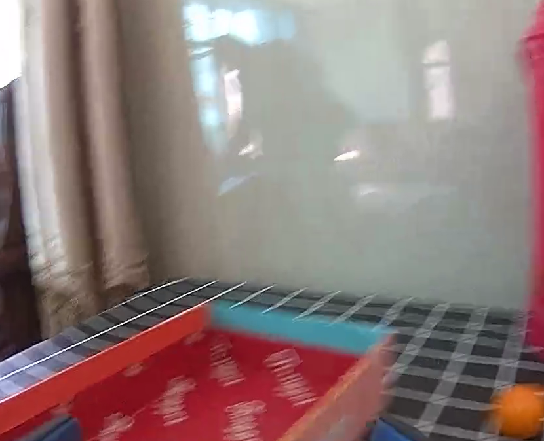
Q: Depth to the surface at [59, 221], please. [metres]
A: 0.668 metres.
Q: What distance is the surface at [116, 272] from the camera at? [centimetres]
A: 71.6 centimetres.
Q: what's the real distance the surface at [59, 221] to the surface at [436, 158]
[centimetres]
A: 51.9 centimetres.
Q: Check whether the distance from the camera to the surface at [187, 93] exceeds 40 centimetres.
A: Yes.
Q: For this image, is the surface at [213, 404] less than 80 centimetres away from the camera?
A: Yes.
